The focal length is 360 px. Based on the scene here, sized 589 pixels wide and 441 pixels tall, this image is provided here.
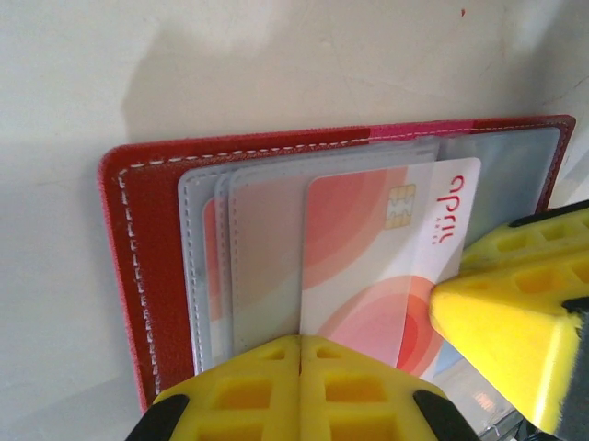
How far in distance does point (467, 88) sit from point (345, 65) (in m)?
0.046

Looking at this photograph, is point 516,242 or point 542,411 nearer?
point 542,411

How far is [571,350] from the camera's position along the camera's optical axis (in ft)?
0.266

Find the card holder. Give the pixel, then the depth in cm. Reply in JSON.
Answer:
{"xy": [138, 257], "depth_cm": 6.5}

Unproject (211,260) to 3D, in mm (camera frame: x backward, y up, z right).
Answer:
(-72, -8, -17)

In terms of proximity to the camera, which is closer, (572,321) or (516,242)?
(572,321)

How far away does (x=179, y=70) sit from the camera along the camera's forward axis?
62mm

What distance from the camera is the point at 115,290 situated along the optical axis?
7.0cm

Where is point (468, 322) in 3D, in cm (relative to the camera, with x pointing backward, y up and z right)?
(-10.1, -2.9, 4.9)

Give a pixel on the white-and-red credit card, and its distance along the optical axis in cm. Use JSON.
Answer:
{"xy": [368, 248], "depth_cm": 9.3}

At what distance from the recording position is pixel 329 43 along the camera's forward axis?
7.5cm

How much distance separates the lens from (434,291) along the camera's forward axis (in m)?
0.111

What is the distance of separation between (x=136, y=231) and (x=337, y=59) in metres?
0.054

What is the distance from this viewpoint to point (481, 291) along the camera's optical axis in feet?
0.322

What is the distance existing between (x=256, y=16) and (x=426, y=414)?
74mm

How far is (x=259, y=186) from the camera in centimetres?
7.1

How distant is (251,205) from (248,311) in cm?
2.5

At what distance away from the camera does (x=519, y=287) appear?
0.317ft

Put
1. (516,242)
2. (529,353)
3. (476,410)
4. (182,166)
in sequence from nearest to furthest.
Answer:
(182,166), (529,353), (516,242), (476,410)
